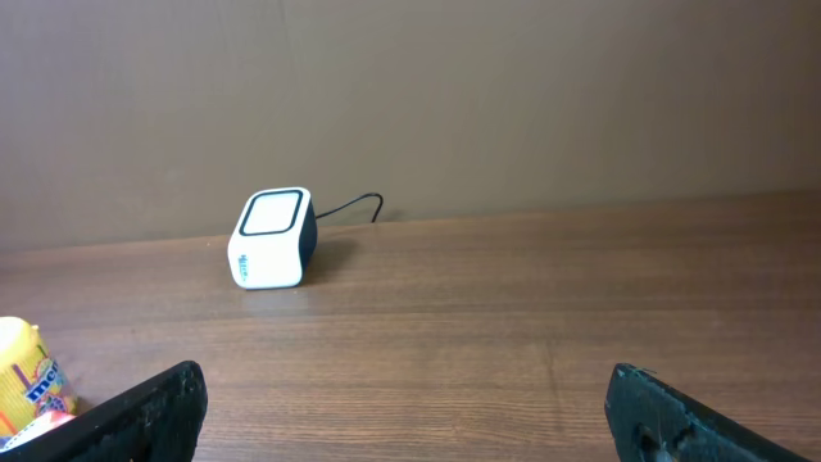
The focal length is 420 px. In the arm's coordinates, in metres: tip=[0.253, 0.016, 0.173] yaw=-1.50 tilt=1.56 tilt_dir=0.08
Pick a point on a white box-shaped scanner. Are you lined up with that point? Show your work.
White box-shaped scanner: at (272, 244)
Where the gripper would land if lowered straight down: below the picture
Gap right in the picture ≈ -0.178 m
Gap up in the picture ≈ 0.360 m
Picture right, in the arm's axes = (cos(yaw), sin(yaw)) = (cos(-1.50), sin(-1.50)) = (0.071, -0.997)
Picture up, in the arm's axes = (-sin(yaw), cos(yaw)) = (0.997, 0.071)
Move = gap right · picture right + gap up · picture up = -0.178 · (0.071, -0.997) + 0.360 · (0.997, 0.071) = (0.346, 0.203) m
Goal = tip + move = (0.253, 0.016) + (0.346, 0.203) = (0.599, 0.219) m
Length of the move = √(0.346² + 0.203²) = 0.401 m
Lined up (within 0.02 m)? 0.401 ≥ 0.02, so no
